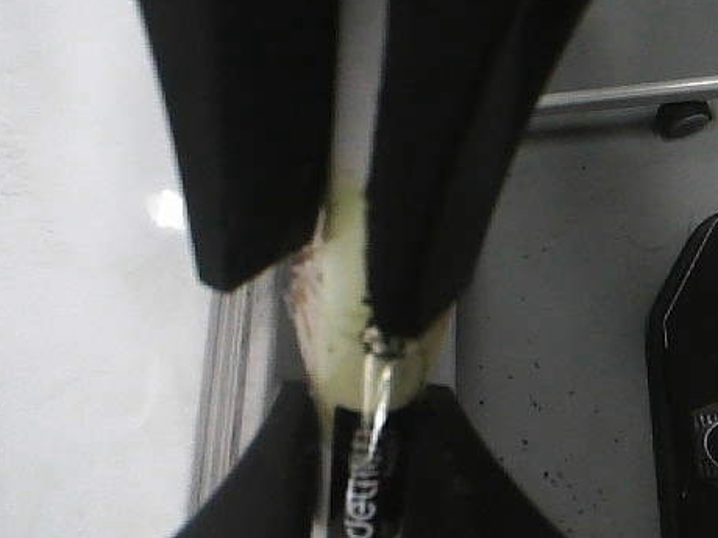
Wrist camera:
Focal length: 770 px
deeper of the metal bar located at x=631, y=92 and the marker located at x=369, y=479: metal bar
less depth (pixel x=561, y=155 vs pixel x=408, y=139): pixel x=408, y=139
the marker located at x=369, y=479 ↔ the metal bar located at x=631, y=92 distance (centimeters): 99.7
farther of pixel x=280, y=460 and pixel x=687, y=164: pixel x=687, y=164
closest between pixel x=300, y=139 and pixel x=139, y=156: pixel x=300, y=139
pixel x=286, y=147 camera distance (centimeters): 8.2
